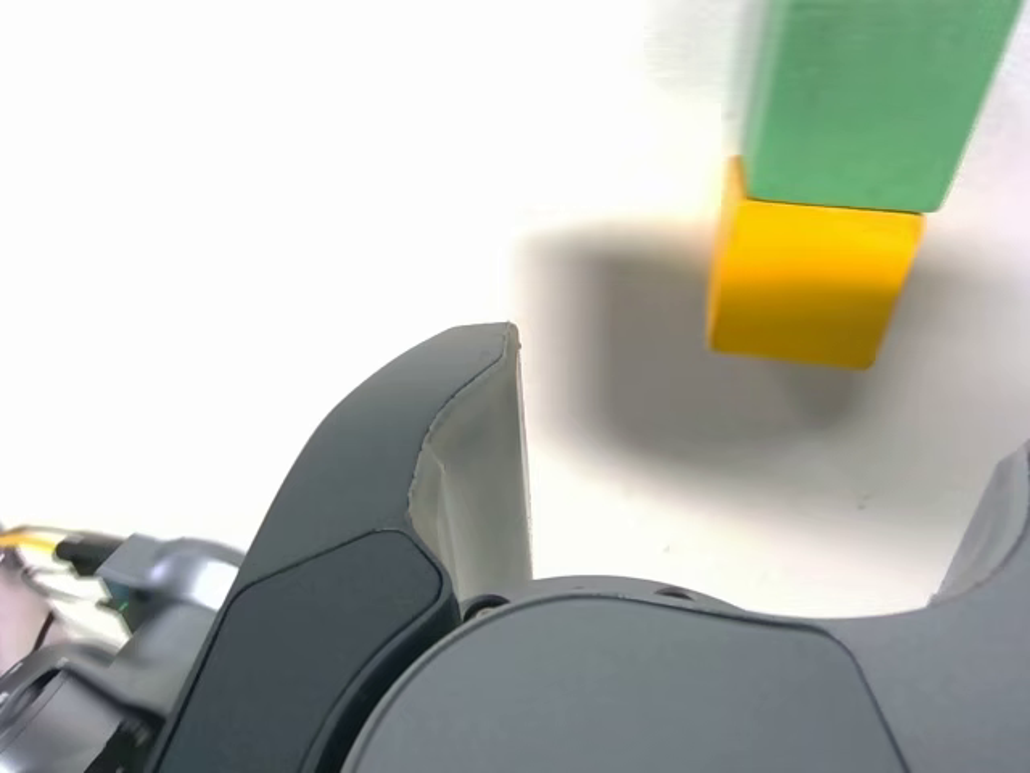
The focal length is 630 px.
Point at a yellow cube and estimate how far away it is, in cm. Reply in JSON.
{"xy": [810, 287], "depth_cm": 14.5}
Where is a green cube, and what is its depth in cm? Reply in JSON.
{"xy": [877, 103], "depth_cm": 12.2}
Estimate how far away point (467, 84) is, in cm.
17.9
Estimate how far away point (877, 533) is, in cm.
23.0
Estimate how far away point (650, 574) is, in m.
0.27
